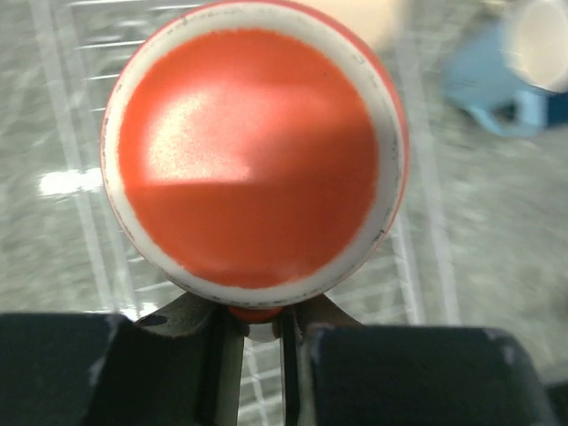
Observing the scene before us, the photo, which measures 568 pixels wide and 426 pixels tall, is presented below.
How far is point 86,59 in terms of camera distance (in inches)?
13.17

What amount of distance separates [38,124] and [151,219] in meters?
0.334

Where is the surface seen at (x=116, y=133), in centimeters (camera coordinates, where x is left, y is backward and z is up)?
(3.4, -7.2, 1.6)

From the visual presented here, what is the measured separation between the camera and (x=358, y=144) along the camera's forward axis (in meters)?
0.071

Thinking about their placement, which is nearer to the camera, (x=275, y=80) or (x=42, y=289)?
(x=275, y=80)

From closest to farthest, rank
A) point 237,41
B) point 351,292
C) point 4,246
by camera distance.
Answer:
point 237,41 → point 4,246 → point 351,292

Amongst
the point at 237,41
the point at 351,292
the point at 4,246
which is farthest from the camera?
the point at 351,292

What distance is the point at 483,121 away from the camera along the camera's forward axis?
1.249 ft

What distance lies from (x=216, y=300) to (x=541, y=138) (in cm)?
52.0

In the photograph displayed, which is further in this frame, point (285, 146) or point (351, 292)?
point (351, 292)

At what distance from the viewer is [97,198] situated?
339 millimetres

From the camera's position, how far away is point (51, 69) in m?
0.328

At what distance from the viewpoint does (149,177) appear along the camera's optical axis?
7.2 centimetres

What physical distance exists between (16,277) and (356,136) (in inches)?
14.61

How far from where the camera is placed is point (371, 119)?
70 millimetres

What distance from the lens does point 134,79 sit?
0.236 ft

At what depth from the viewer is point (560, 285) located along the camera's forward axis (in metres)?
0.464

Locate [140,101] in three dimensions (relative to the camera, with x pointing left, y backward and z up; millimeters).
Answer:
(29, -72, 23)

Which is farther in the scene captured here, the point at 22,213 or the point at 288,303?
the point at 22,213

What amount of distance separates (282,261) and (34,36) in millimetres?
382

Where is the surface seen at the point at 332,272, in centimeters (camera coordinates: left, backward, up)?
(-1.0, -7.6, -1.3)

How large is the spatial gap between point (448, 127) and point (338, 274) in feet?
1.341
